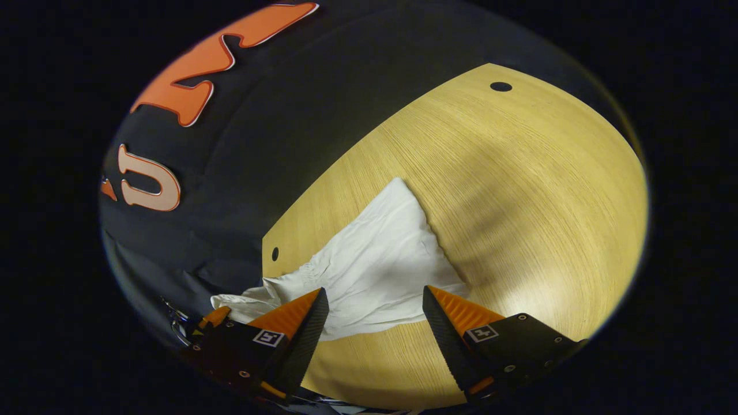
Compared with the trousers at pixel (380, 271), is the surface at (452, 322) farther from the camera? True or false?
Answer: False.
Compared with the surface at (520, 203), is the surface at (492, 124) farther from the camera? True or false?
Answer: True.
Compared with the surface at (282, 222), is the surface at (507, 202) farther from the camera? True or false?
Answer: False.
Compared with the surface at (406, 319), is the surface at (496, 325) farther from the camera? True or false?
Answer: False.
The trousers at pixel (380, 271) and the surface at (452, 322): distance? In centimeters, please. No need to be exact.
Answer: ~17cm.
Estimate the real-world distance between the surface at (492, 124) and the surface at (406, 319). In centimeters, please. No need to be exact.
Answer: ~40cm.
